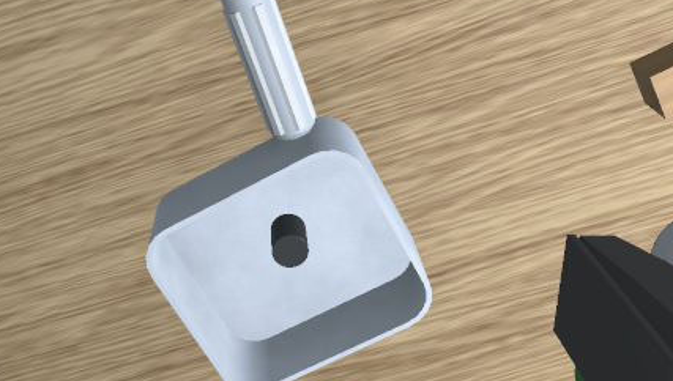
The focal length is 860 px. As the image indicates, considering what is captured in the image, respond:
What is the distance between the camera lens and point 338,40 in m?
0.409

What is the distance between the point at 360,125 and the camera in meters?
0.428

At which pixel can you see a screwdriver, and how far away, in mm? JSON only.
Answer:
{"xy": [260, 36], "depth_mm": 381}

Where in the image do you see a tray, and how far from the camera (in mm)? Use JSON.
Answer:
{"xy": [273, 303], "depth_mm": 464}

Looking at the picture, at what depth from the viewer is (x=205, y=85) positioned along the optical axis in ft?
1.350

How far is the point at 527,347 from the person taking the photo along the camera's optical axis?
49.4cm

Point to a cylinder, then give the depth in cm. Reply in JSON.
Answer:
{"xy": [289, 241], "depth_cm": 42.1}

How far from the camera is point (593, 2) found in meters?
0.413

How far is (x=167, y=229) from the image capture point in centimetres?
39.4

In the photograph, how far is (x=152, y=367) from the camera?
18.82 inches

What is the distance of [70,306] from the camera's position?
457mm

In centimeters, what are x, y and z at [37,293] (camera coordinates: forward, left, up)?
(45.2, 16.2, -5.6)

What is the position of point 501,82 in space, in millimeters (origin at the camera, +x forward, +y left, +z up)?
(426, -79, 53)

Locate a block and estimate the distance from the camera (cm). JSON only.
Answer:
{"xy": [672, 79], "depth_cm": 40.8}
